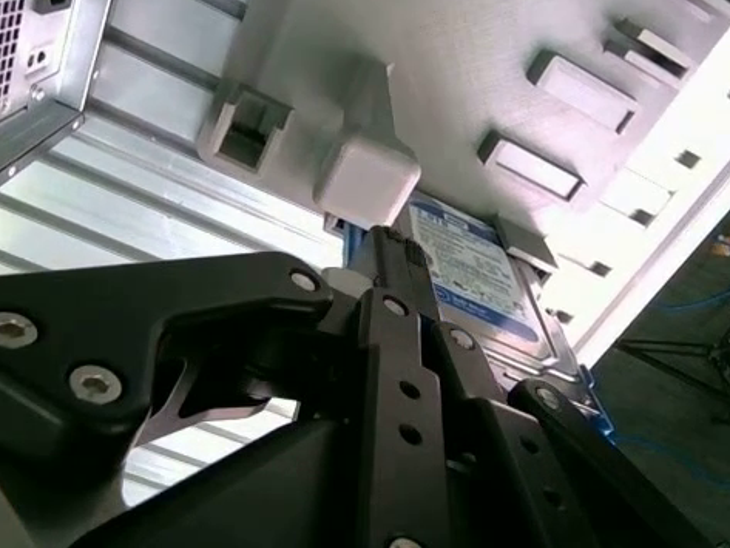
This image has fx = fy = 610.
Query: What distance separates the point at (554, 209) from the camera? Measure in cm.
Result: 36.0 cm
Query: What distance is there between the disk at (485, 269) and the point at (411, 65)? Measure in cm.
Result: 11.2 cm
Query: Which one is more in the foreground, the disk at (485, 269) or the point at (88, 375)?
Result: the point at (88, 375)
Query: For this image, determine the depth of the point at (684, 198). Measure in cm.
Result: 36.4 cm
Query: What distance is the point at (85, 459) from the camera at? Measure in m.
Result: 0.069 m
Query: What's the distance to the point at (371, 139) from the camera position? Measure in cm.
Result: 19.8 cm
